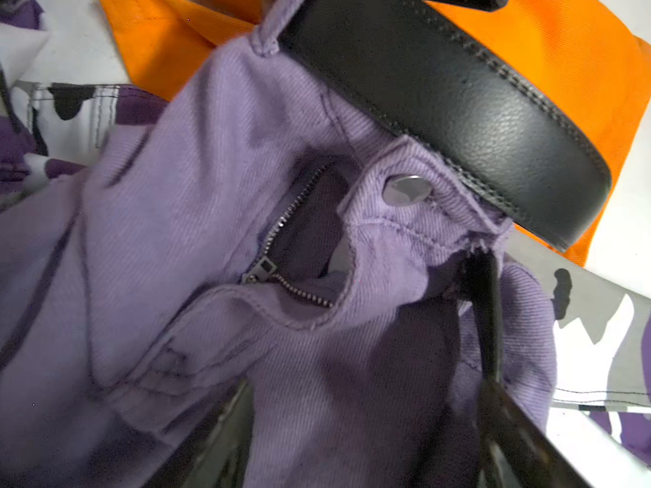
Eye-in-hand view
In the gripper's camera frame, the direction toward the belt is up.
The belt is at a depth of 8.0 cm.
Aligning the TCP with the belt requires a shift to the right.
